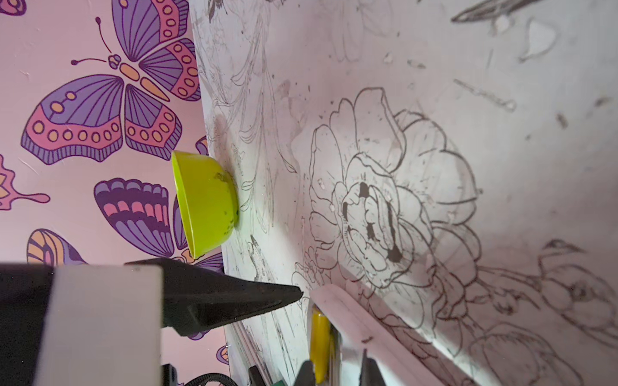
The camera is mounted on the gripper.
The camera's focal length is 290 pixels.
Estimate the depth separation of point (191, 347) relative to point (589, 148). 21.2 inches
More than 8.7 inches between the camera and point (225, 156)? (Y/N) Y
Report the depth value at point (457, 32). 3.1 inches
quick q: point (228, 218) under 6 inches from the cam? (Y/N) N
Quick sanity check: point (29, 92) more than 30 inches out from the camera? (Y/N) N
